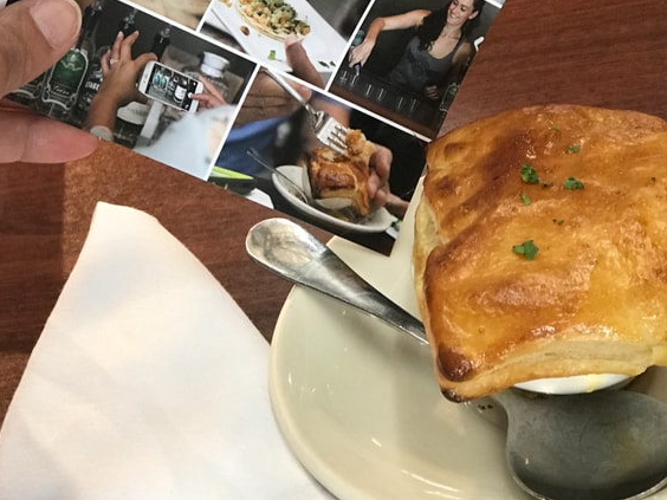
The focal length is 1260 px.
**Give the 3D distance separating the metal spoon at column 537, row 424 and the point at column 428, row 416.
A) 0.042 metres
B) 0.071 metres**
A

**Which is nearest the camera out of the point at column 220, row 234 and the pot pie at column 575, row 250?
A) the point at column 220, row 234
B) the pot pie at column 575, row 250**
B

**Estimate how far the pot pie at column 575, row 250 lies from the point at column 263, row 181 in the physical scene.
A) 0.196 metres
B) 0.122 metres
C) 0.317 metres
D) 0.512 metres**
B

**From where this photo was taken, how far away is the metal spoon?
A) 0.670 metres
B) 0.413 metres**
B

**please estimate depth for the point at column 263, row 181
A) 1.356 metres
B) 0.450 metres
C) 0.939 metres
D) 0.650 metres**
B

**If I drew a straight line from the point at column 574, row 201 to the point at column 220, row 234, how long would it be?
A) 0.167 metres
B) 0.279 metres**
A

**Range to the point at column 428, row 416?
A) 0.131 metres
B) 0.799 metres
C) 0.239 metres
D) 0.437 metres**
D

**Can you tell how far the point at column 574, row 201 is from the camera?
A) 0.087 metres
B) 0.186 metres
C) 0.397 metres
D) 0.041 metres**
C

